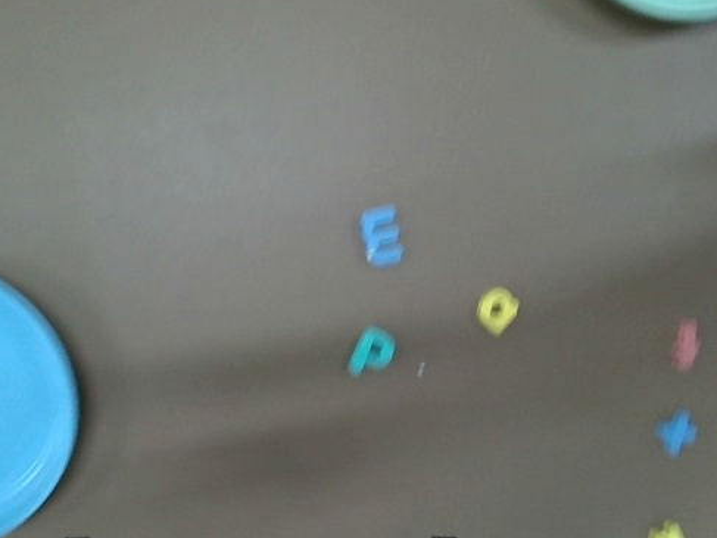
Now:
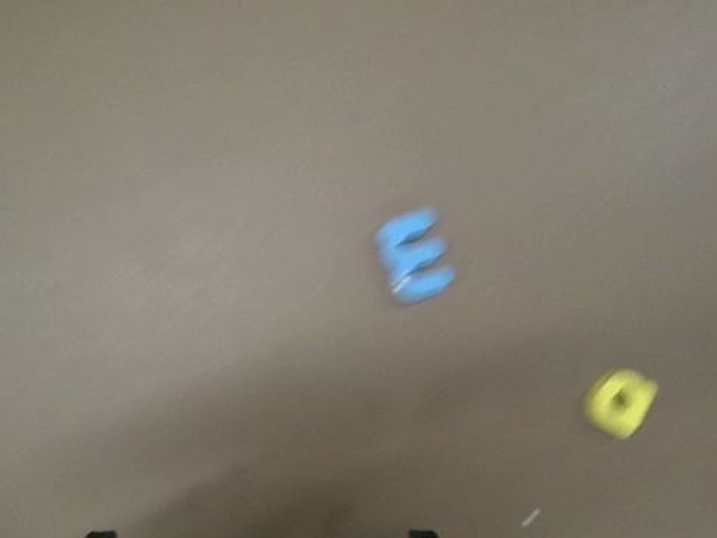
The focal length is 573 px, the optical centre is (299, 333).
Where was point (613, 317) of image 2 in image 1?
[500, 255]
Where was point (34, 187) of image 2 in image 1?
[146, 77]
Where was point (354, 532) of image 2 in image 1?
[300, 349]
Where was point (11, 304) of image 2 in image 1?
[116, 151]
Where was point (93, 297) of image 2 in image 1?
[169, 159]
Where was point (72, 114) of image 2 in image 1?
[180, 33]
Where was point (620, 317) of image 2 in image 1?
[505, 256]
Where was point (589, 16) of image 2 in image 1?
[540, 47]
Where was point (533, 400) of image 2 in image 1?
[434, 295]
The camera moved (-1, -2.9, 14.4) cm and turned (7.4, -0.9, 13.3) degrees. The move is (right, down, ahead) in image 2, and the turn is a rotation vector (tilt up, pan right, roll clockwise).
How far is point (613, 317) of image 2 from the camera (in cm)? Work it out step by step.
Match in image 1: (500, 255)
Lens distortion: small
Corrected for the turn = (500, 255) rotated by (-7.4, 0.9, -13.3) degrees = (492, 284)
Shift in x = 492 − 613 = -121 px
Pixels from centre = 492 − 299 = 193 px
Depth = (focal length × move right − pixels from centre × move ahead) / shift = (573 × (-1) − 193 × 14.4) / (-121) = (-573 − 2779.2) / (-121) = -3352.2 / (-121) = 27.7 cm
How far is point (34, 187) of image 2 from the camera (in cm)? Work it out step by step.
Match in image 1: (146, 77)
Lens distortion: small
Corrected for the turn = (146, 77) rotated by (-7.4, 0.9, -13.3) degrees = (118, 200)
Shift in x = 118 − 34 = 84 px
Pixels from centre = 118 − 299 = -181 px
Depth = (focal length × move right − pixels from centre × move ahead) / shift = (573 × (-1) − (-181) × 14.4) / 84 = (-573 − (-2606.4)) / 84 = 2033.4 / 84 = 24.2 cm
